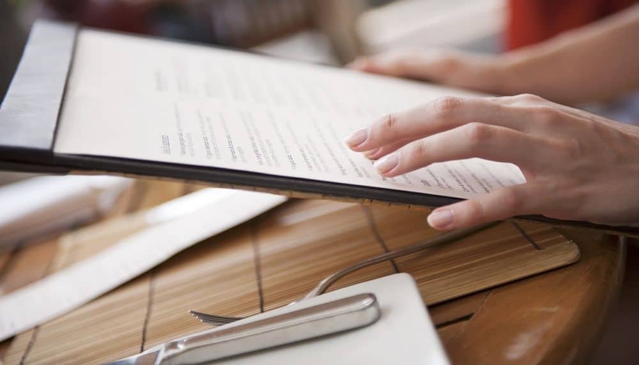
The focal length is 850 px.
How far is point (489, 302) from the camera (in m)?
0.40
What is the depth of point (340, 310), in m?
0.38
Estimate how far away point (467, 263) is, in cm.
43.1
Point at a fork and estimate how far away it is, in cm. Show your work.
Pixel: (360, 265)
Edges: (201, 321), (498, 222)
Apparent span = √((498 - 201)² + (321 - 222)²) = 313 px
Physical span ≈ 16.5 cm
Distance from the camera = focal length × physical span / apparent span = 850 × 16.5 / 313 = 44.8 cm
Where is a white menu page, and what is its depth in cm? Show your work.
Pixel: (246, 115)
Edges: (67, 87), (521, 173)
Apparent span = √((521 - 67)² + (173 - 87)²) = 462 px
Physical span ≈ 25.8 cm
Distance from the camera = focal length × physical span / apparent span = 850 × 25.8 / 462 = 47.5 cm
